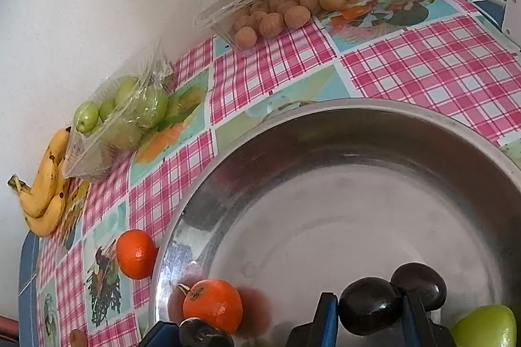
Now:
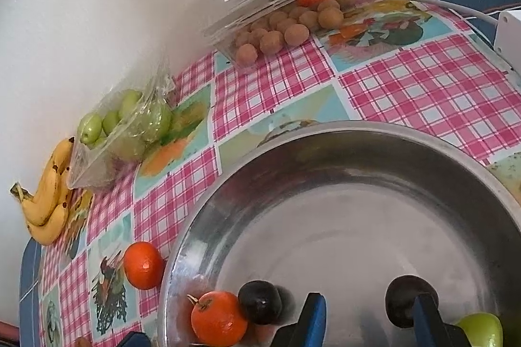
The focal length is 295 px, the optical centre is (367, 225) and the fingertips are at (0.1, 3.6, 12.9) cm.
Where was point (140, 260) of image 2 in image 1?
[133, 248]
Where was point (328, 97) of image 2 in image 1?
[329, 77]
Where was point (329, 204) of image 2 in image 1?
[329, 188]
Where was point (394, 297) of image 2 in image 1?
[400, 285]
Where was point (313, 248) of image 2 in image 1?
[312, 234]
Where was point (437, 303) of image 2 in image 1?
[445, 293]
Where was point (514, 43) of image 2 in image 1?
out of view
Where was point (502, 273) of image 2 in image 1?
[514, 261]
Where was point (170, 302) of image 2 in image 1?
[162, 291]
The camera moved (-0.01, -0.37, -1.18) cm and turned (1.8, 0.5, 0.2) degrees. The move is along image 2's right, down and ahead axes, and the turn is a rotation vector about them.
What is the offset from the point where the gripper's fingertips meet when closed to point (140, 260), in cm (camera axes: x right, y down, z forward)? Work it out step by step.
Match in image 1: (133, 248)
Lens distortion: too large to triangulate
Estimated depth ~ 17.8 cm
Right of the camera ~ -17.5 cm
Down from the camera ~ 2.7 cm
Offset = (right, down, depth) - fingertips = (-17.5, 2.7, 17.8) - (0.1, 3.6, 12.9) = (-17.6, -0.9, 4.9) cm
Between the fingers? no
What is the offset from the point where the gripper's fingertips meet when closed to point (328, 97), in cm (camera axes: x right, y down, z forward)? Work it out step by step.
Match in image 1: (329, 77)
Lens distortion: too large to triangulate
Estimated depth ~ 22.0 cm
Right of the camera ~ -3.2 cm
Down from the camera ~ -10.3 cm
Offset = (right, down, depth) - fingertips = (-3.2, -10.3, 22.0) - (0.1, 3.6, 12.9) = (-3.3, -13.9, 9.1) cm
Between the fingers? no
